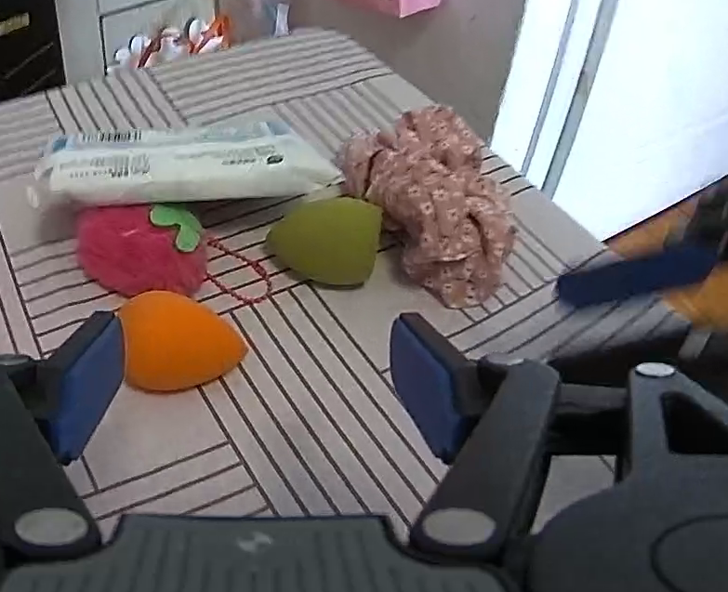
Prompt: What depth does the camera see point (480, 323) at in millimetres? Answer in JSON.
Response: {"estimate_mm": 317}

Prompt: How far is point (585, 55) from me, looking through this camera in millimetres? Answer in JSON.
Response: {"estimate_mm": 882}

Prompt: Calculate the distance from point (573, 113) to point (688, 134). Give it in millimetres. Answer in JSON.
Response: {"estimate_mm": 402}

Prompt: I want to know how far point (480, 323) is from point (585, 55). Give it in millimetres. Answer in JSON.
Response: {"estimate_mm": 704}

